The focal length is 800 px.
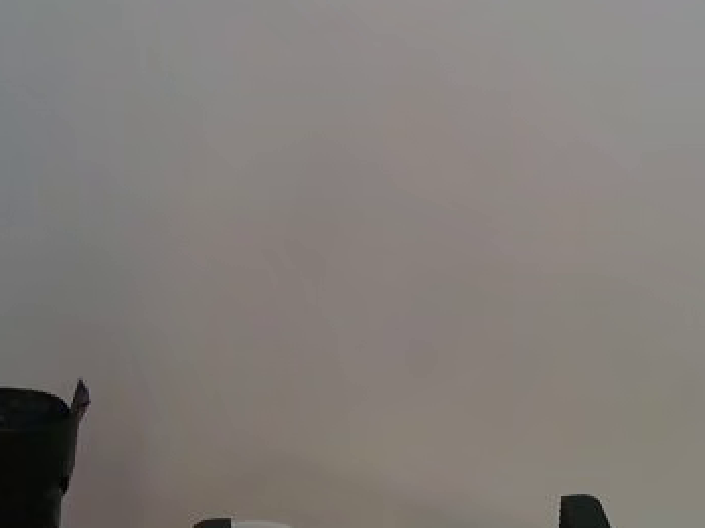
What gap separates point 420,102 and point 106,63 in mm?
167

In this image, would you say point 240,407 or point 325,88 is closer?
point 325,88

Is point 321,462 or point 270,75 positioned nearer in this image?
point 270,75

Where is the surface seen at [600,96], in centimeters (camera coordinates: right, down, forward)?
(11.3, -7.6, 35.9)

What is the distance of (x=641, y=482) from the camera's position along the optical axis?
404 mm

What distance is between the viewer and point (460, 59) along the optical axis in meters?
0.37

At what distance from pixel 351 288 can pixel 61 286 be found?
0.17 m

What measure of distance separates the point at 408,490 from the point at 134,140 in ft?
0.79

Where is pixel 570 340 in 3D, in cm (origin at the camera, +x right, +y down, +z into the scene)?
(10.9, 3.8, 39.4)

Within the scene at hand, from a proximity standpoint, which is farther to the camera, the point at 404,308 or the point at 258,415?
the point at 258,415

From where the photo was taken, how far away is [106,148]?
43.4 centimetres

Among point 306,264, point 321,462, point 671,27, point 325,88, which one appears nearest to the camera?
point 671,27

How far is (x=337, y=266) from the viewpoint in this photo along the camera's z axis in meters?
0.42

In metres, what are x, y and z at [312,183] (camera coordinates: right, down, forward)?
(-0.020, -0.041, 0.407)

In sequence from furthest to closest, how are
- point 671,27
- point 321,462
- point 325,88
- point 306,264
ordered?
point 321,462 > point 306,264 > point 325,88 > point 671,27

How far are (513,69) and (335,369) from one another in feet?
0.59

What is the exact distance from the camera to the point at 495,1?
14.20 inches

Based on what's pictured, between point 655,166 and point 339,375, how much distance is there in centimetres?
19.3

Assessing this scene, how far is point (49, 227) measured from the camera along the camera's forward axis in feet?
1.50

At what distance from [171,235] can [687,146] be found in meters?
0.27

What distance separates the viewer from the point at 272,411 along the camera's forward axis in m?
0.45

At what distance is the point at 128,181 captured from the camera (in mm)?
435

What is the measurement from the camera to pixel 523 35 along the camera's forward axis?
36.1 cm
